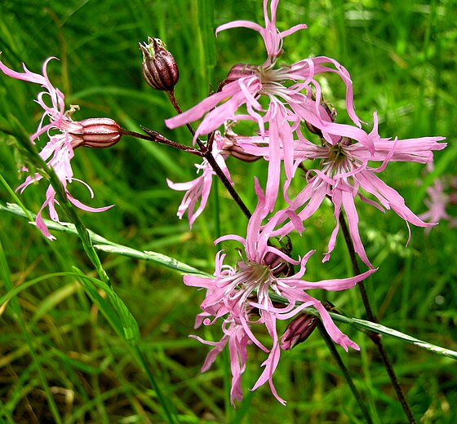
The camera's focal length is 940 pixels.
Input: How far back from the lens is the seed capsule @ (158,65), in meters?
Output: About 0.161 meters.
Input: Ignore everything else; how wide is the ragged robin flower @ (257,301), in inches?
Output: The ragged robin flower @ (257,301): about 1.5 inches.
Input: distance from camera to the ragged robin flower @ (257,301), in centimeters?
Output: 16.7 centimeters, roughly.
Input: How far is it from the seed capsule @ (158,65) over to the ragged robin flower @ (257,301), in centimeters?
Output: They're about 4.5 centimeters apart.
